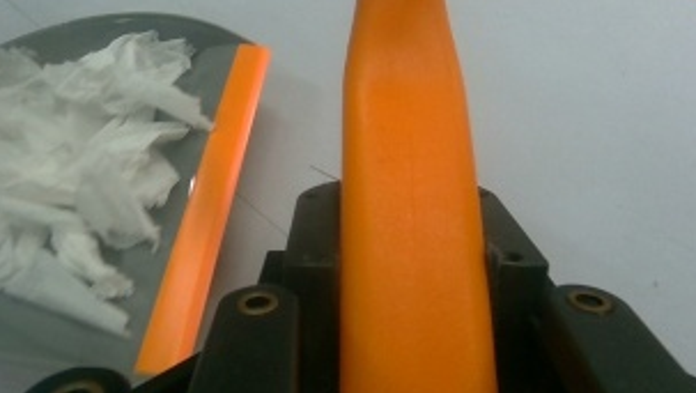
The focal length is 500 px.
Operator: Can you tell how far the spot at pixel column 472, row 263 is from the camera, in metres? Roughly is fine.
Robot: About 0.08 meters.
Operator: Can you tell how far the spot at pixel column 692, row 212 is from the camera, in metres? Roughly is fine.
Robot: About 0.22 meters.
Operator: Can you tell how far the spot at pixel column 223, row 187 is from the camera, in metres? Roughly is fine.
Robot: About 0.20 meters.
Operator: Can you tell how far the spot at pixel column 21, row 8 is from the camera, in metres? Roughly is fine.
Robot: About 0.38 meters.
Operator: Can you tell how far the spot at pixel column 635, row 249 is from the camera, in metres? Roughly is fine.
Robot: About 0.21 meters.
